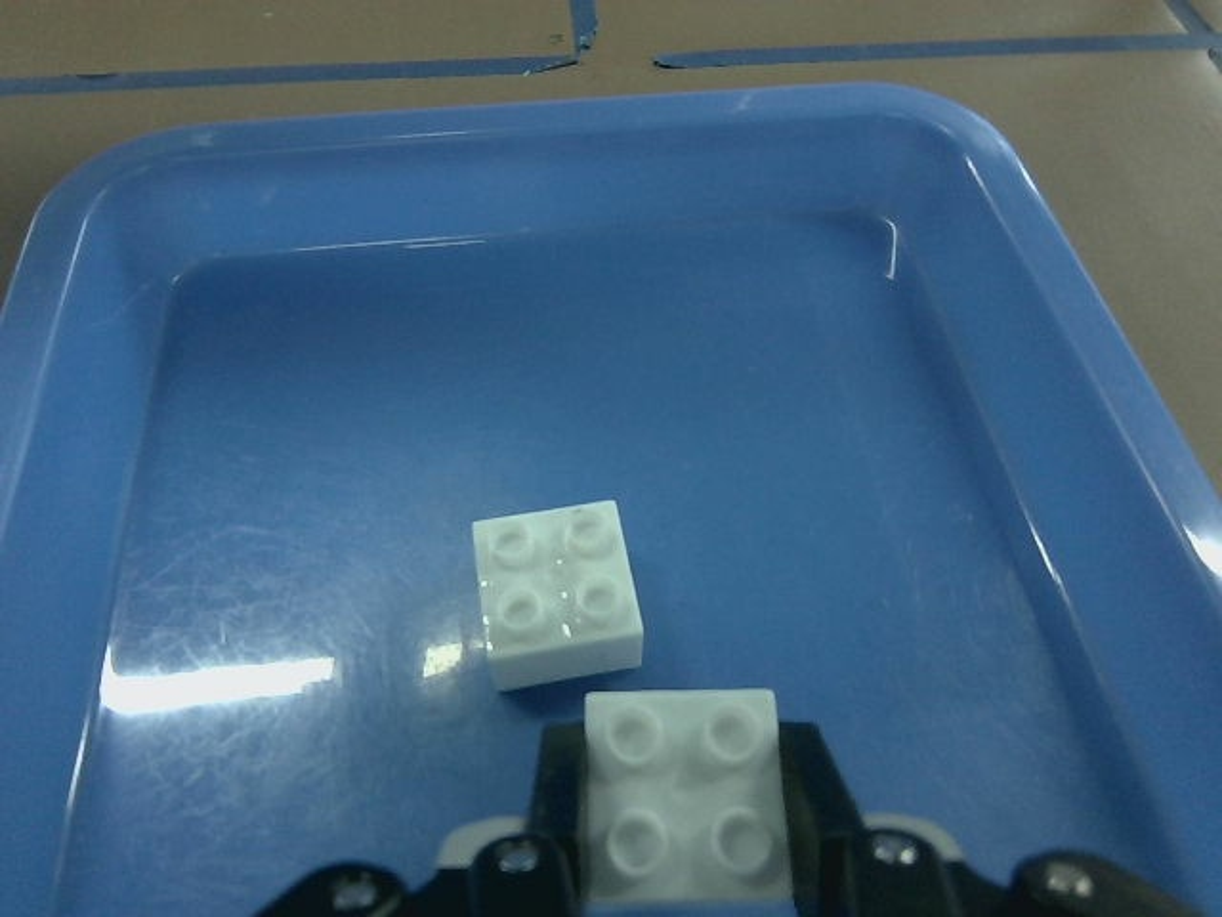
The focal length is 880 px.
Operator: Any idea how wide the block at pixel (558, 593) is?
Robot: 32 mm
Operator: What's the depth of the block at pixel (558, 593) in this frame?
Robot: 184 mm
